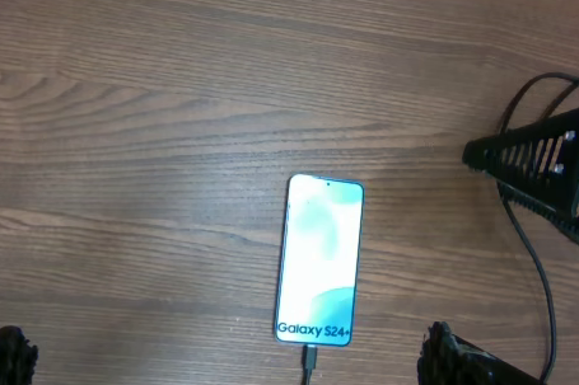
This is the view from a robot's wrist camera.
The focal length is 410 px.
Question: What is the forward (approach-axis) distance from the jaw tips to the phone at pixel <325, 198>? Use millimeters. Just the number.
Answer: 292

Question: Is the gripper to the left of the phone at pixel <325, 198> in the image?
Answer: yes

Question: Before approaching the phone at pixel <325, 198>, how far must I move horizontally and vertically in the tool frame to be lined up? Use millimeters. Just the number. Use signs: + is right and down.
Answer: [91, 99]

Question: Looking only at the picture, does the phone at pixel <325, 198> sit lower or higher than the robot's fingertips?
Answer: higher

